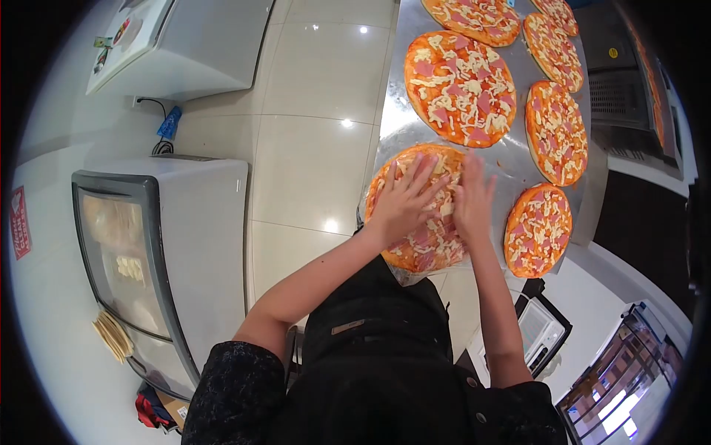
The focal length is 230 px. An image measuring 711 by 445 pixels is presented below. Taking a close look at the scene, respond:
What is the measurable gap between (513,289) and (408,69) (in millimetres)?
1421

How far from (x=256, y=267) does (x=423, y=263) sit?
122.2cm

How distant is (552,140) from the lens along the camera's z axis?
345 mm

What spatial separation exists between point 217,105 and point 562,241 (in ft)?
5.613

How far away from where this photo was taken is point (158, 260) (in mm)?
508

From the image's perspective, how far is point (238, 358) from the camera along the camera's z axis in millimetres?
184

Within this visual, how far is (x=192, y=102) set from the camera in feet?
3.160

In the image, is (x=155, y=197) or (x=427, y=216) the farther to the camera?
(x=155, y=197)

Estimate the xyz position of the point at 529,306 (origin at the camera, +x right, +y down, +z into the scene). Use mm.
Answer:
(927, 383, 923)

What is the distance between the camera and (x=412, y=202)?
0.370 meters

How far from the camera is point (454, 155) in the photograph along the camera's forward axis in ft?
1.224

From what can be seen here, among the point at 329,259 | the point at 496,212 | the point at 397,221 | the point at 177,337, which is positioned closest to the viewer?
the point at 329,259

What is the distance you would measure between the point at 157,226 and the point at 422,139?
742 mm

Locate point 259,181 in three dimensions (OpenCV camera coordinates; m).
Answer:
(-0.556, -0.306, 1.175)

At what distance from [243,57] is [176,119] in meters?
0.632

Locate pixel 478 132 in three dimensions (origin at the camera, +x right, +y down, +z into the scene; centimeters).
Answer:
(23.0, -19.6, 35.6)

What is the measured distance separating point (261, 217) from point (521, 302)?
1.646 m

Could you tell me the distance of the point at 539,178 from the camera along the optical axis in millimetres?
389

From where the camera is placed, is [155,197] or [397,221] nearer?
[397,221]

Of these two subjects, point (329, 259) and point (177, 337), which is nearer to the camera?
point (329, 259)

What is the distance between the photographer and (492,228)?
42.5cm

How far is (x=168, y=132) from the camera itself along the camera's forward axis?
3.276 feet

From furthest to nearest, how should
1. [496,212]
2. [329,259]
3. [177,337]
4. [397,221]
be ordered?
1. [177,337]
2. [496,212]
3. [397,221]
4. [329,259]
